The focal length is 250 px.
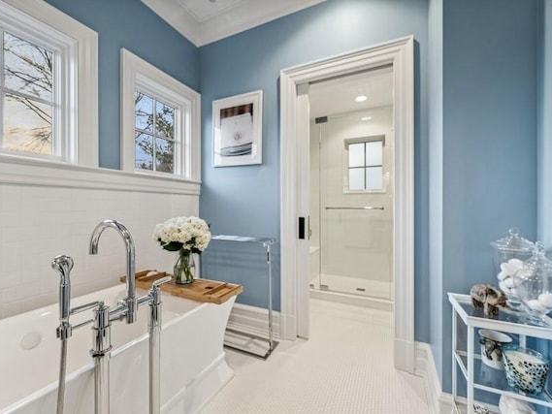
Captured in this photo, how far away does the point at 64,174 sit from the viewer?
4.80 feet

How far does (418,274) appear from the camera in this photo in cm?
177

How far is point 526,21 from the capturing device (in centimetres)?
121

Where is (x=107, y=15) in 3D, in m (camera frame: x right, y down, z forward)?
(-1.18, -1.33, 1.71)

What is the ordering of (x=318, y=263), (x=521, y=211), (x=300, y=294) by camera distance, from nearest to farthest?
1. (x=521, y=211)
2. (x=300, y=294)
3. (x=318, y=263)

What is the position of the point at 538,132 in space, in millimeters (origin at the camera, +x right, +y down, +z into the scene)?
(1166, -333, 1182)

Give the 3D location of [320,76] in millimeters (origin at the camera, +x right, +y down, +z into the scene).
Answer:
(347, -1034, 2015)

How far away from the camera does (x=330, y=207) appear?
12.0ft

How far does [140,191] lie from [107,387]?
139 cm

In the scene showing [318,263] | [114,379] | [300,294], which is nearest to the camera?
[114,379]

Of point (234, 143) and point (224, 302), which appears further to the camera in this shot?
point (234, 143)

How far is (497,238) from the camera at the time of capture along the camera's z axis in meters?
1.25

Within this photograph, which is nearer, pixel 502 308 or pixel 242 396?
pixel 502 308

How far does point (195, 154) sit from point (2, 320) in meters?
1.77

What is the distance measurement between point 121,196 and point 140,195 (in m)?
0.16

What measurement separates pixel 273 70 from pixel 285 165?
33.4 inches

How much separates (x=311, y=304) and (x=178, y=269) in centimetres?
185

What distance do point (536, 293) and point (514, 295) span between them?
7 cm

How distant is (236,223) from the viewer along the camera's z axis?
236 centimetres

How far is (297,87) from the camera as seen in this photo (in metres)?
2.13

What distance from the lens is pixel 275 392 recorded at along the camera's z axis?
1.53 meters

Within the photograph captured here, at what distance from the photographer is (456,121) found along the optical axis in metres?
1.31

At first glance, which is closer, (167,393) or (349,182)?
(167,393)
